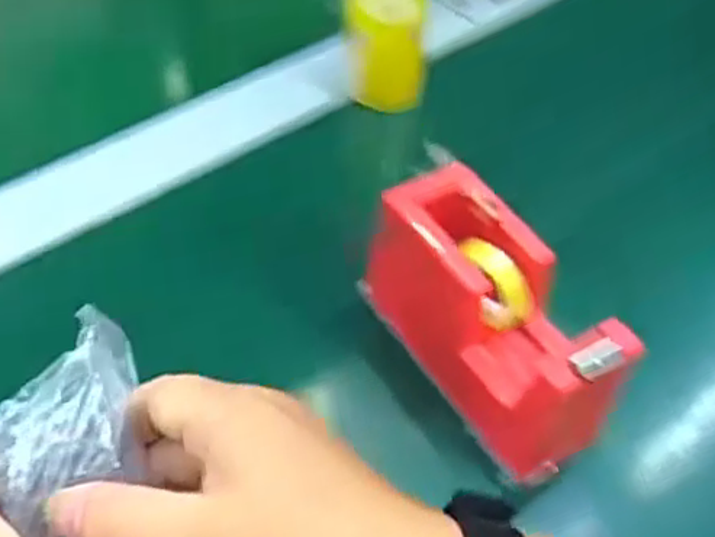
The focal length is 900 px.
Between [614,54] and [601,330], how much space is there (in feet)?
3.968

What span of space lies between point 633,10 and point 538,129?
326 millimetres

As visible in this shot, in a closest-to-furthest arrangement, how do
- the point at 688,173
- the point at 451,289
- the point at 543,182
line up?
the point at 451,289, the point at 688,173, the point at 543,182

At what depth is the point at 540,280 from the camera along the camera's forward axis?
1.350 ft

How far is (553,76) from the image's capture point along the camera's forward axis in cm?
157.4

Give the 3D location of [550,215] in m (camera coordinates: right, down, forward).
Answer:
(0.391, -0.107, 1.813)

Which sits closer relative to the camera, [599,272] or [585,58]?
[585,58]

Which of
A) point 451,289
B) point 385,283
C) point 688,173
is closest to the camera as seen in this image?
point 451,289

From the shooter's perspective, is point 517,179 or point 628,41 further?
point 517,179

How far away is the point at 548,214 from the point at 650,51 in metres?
0.473

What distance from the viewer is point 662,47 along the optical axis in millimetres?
1387

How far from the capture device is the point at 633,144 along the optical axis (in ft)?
4.989

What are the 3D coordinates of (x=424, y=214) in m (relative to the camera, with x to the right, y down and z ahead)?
(0.030, -0.025, 0.410)

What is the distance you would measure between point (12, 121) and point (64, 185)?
0.819 meters

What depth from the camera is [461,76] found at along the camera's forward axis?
68.13 inches

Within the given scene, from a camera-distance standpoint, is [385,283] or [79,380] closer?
[79,380]

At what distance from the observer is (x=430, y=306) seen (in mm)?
421

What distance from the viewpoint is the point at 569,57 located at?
5.050 feet

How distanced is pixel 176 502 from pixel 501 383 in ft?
0.608

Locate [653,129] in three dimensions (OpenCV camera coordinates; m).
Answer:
(0.500, -0.234, 1.505)

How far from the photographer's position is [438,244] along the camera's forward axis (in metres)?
0.401

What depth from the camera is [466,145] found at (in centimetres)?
180.4

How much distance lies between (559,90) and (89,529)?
57.17 inches
